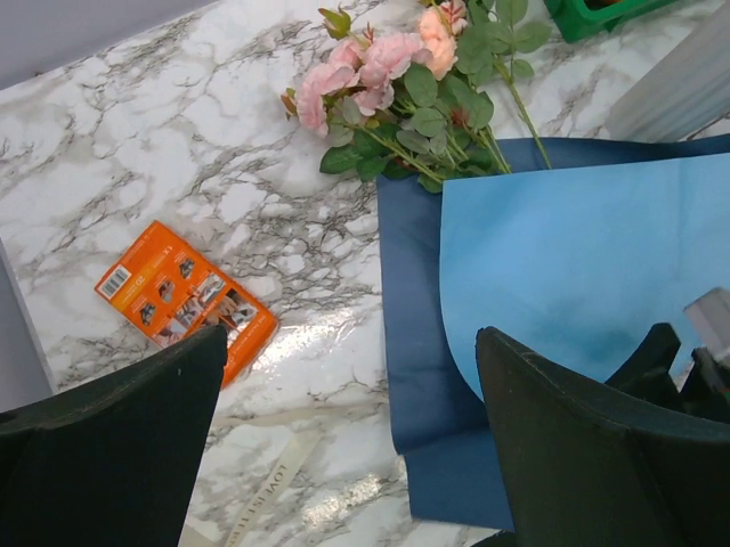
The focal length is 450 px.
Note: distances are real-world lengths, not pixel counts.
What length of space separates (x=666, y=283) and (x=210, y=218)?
0.513 metres

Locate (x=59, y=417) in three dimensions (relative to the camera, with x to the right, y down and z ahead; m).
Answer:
(-0.052, 0.024, 0.075)

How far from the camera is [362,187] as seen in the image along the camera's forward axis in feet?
1.719

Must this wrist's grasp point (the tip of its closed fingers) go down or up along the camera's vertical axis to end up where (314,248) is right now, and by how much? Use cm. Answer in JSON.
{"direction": "up", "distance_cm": 5.3}

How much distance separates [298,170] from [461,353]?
0.917 ft

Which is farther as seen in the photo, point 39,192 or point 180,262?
point 39,192

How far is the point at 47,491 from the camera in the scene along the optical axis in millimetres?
67

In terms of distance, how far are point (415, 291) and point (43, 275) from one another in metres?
0.423

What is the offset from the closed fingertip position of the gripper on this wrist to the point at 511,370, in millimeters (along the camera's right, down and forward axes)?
(43, 5, -36)

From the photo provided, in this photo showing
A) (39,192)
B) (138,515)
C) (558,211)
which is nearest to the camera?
(138,515)

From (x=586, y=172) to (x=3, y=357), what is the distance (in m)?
0.657

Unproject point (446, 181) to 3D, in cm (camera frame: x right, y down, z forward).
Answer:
(8.0, -9.9, 45.5)

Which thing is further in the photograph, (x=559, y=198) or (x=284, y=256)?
(x=284, y=256)

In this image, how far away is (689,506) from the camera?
0.056m

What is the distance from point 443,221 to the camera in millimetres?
462

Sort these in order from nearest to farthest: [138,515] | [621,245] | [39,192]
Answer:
1. [138,515]
2. [621,245]
3. [39,192]

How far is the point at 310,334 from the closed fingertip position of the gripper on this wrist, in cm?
35.7

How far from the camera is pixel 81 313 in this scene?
49.6 cm

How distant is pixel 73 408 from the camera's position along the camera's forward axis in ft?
0.263

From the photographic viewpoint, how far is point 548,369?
102mm

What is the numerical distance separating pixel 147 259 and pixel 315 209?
0.628 feet

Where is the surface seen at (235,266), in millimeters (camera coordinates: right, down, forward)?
(-151, -15, 508)

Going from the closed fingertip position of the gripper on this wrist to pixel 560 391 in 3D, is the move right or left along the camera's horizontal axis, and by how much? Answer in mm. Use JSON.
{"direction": "right", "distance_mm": 45}

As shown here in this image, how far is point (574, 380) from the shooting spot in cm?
9.6

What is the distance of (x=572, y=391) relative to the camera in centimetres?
8.9

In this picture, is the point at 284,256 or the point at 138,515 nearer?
the point at 138,515

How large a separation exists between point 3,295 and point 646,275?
2.354 ft
